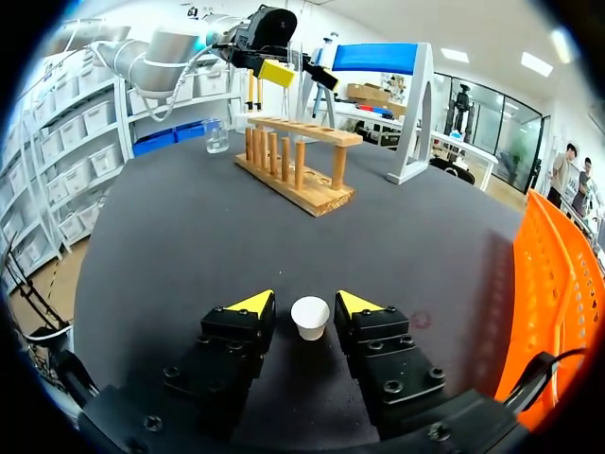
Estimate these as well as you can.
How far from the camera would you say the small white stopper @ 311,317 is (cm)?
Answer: Roughly 10.0 cm from the viewpoint.
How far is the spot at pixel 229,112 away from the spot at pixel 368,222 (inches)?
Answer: Roughly 94.1 in.
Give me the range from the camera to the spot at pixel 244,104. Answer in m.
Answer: Close to 1.610 m.
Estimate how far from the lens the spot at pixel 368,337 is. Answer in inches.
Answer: 3.2 in from the camera.
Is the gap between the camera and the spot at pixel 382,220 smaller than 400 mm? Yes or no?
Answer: Yes
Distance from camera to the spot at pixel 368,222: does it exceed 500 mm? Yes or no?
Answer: No
